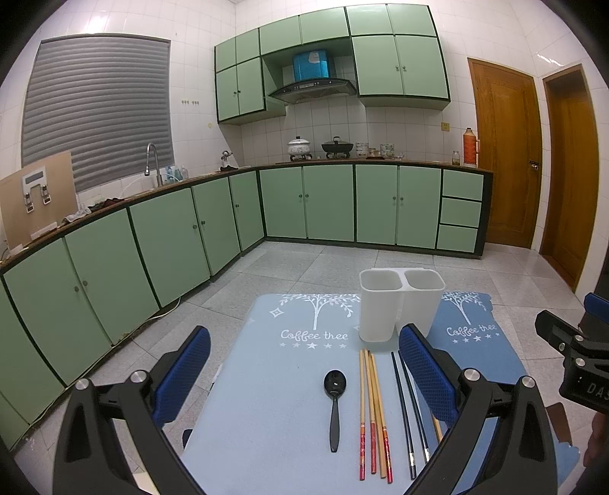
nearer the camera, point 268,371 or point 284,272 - Point 268,371
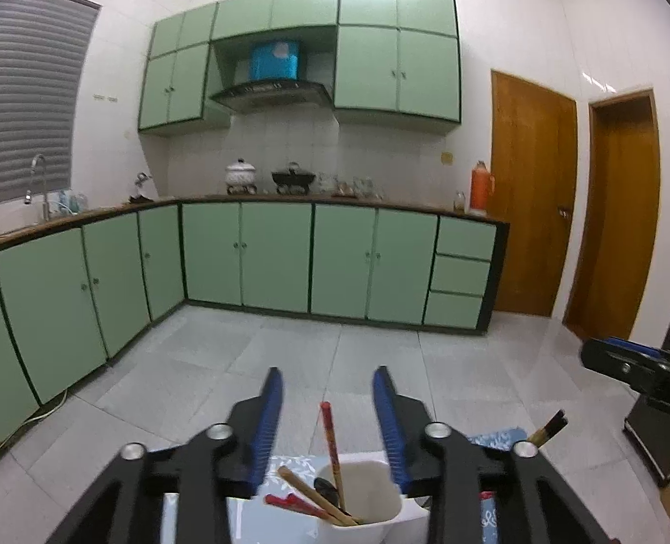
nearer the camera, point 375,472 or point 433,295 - Point 375,472
